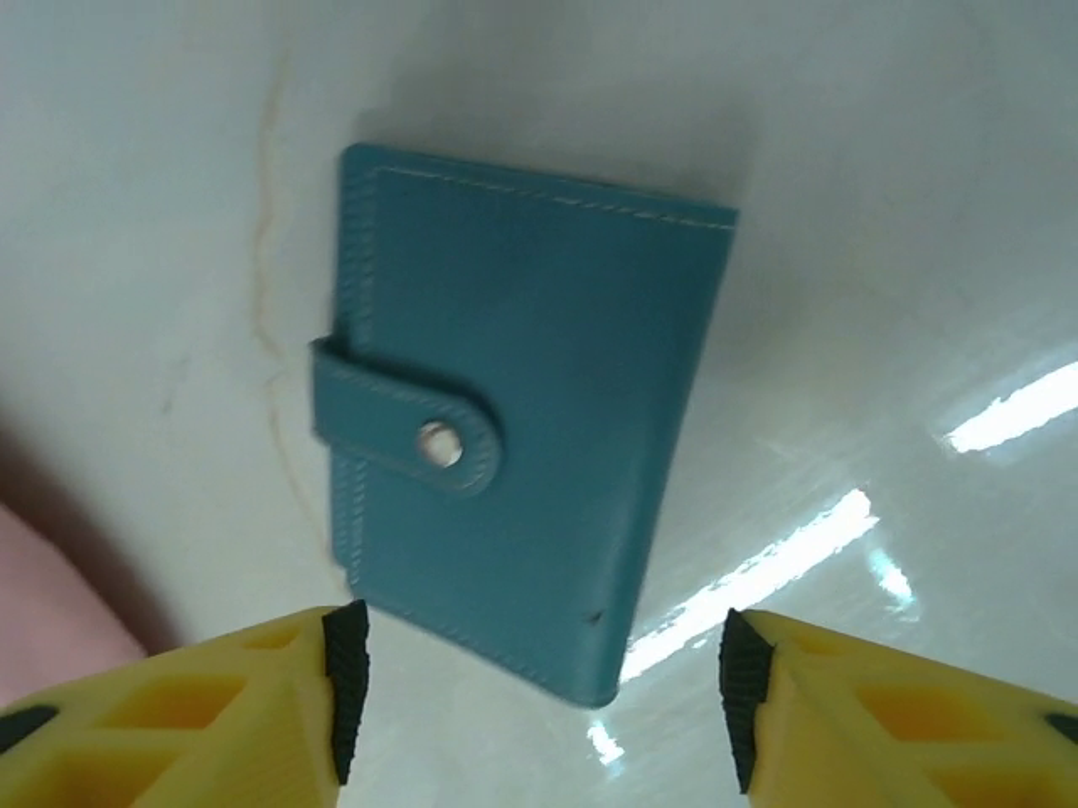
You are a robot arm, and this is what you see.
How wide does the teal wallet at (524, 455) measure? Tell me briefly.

Approximately 3.0in.

